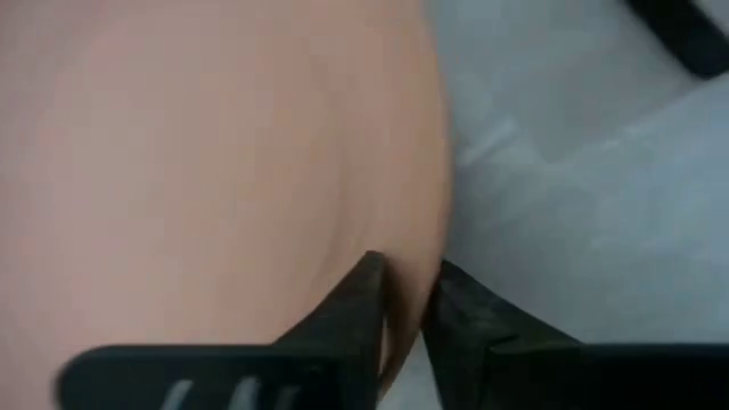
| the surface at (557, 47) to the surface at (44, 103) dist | 8 inches. |
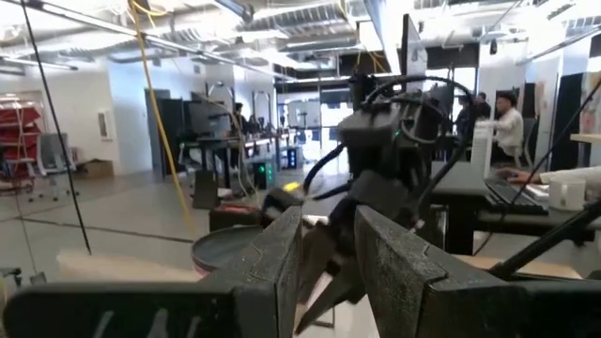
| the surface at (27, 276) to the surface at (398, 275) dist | 127 inches. |
